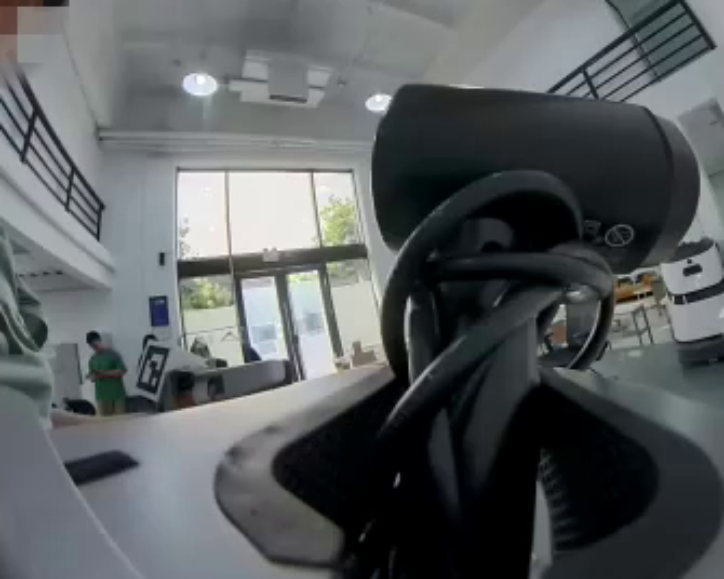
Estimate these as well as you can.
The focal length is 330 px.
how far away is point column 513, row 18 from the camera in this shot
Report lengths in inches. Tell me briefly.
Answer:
The depth of point column 513, row 18 is 139.8 inches.
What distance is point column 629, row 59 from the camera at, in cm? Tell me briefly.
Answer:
Point column 629, row 59 appears at a camera distance of 232.9 centimeters.
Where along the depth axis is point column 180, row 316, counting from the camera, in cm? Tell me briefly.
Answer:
From the viewpoint of this photo, point column 180, row 316 is 573.8 centimeters away.
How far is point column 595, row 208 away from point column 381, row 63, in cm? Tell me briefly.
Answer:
The distance separating point column 595, row 208 and point column 381, row 63 is roughly 677.6 centimeters.
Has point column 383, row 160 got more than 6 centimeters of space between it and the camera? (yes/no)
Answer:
Yes
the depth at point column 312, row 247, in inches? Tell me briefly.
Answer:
Point column 312, row 247 has a depth from the camera of 258.6 inches.
